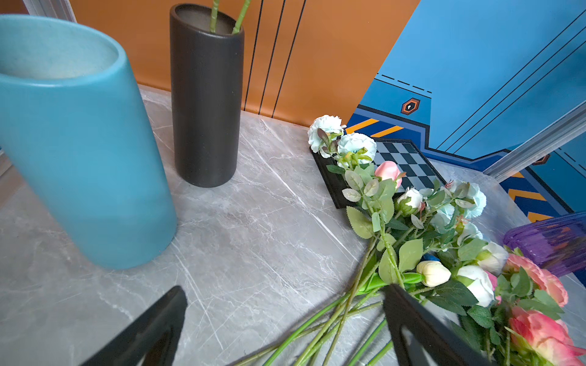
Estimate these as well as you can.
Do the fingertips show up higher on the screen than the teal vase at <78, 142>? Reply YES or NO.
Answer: NO.
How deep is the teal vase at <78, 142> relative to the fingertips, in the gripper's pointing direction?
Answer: 5 centimeters along the approach axis.
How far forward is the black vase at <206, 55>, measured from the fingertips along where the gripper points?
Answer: 17 centimeters ahead.
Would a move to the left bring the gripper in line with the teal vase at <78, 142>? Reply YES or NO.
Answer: YES.
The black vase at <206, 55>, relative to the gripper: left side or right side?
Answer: My answer: left.
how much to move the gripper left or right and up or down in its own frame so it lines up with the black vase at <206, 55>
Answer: It's 8 centimeters to the left and 10 centimeters up in the gripper's frame.
